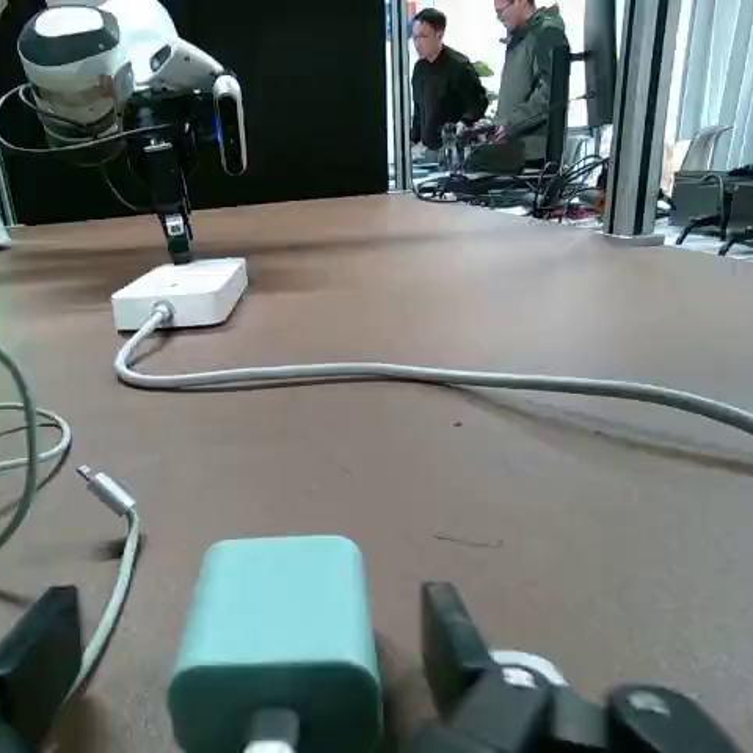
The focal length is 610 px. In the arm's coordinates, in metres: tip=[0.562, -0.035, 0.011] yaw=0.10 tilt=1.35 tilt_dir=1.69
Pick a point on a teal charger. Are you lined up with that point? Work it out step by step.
Teal charger: at (273, 617)
Going straight down, the gripper lands at: (255, 591)
Offset right in the image ≈ 0.007 m
Offset up in the image ≈ -0.025 m
Image right, in the arm's axes = (cos(yaw), sin(yaw)) = (cos(0.10), sin(0.10)) = (0.995, 0.100)
Image up, in the arm's axes = (-sin(yaw), cos(yaw)) = (-0.100, 0.995)
Move = offset right × image right + offset up × image up = 0.007 × (0.995, 0.100) + (-0.025) × (-0.100, 0.995) = (0.009, -0.024) m
Goal = tip + move = (0.562, -0.035) + (0.009, -0.024) = (0.571, -0.059) m
Length of the move = √(0.009² + (-0.024)²) = 0.026 m
Lined up (within 0.02 m)? 0.026 ≥ 0.02, so no
